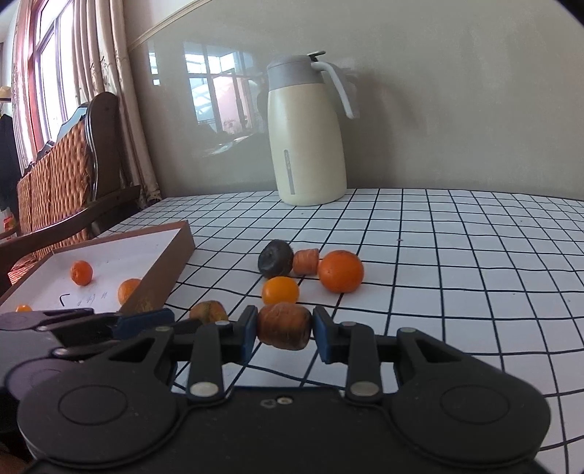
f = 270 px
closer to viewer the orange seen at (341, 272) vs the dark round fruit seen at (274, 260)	the orange
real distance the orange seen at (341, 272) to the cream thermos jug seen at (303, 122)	29.4 centimeters
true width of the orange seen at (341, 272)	4.3 centimeters
